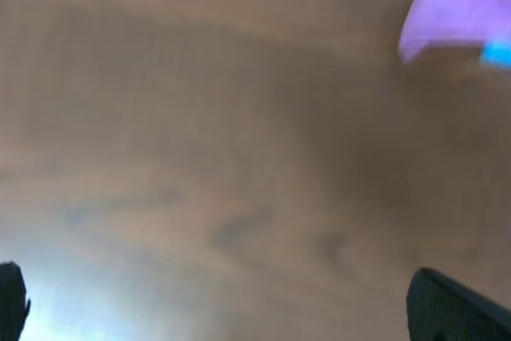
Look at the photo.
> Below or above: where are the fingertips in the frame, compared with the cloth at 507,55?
below
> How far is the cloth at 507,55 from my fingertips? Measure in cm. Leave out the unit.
45.0
